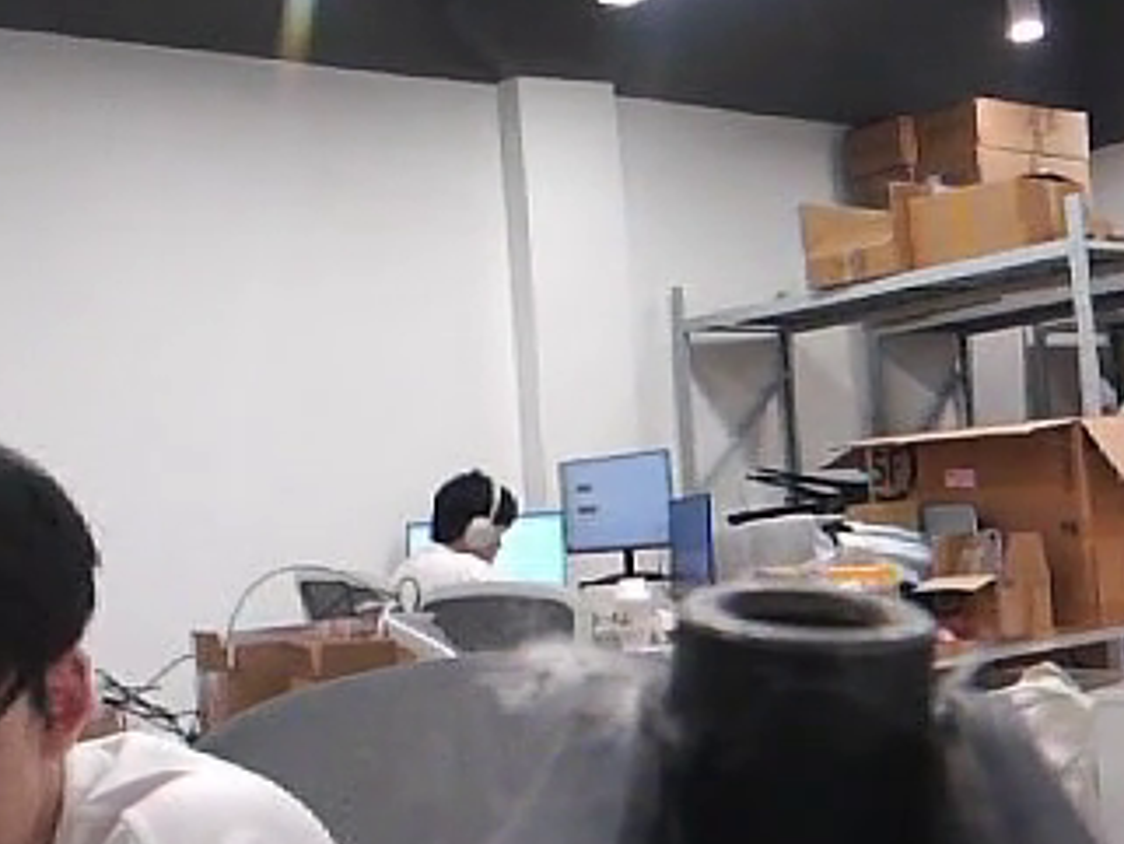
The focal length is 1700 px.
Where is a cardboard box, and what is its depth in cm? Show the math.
Pixel: (982, 218)
Opposite edges: (909, 232), (1061, 207)
Span in pixels = √((1061 - 909)² + (232 - 207)²) = 154 px
Actual span ≈ 41.9 cm
Distance = focal length × actual span / span in pixels = 1700 × 41.9 / 154 = 462.5 cm
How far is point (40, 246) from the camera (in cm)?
380.3
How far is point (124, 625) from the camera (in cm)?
372.3
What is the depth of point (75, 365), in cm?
379.4
